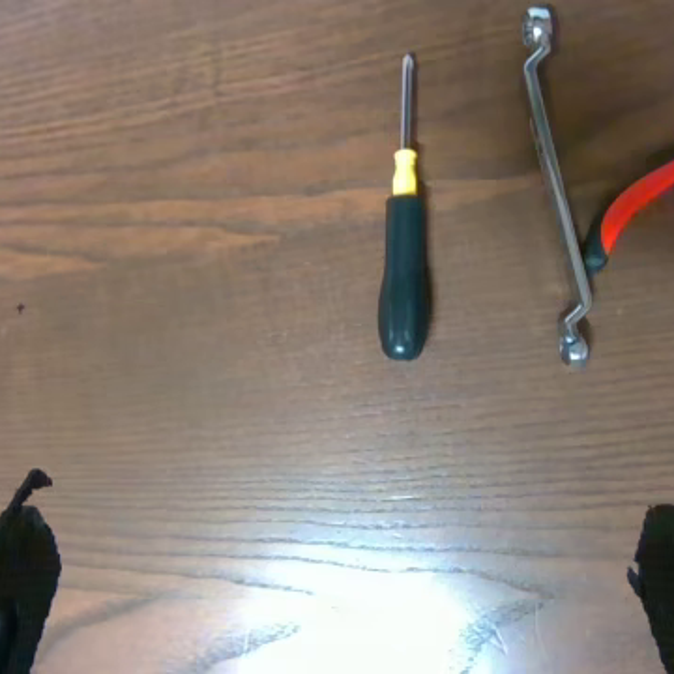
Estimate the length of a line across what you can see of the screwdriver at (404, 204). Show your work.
True size ~ 14.9 cm
Opposite edges: (404, 60), (404, 360)
Size in pixels = 360 - 60 = 300 px
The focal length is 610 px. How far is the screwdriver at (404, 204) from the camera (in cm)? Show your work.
Distance from the camera = focal length * true size / size in pixels = 610 * 14.9 / 300 = 30.3 cm
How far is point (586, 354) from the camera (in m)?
0.26
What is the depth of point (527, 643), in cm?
26.8
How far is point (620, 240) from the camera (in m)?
0.27
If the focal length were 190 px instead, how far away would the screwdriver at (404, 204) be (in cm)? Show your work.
Distance from the camera = focal length * true size / size in pixels = 190 * 14.9 / 300 = 9.4 cm
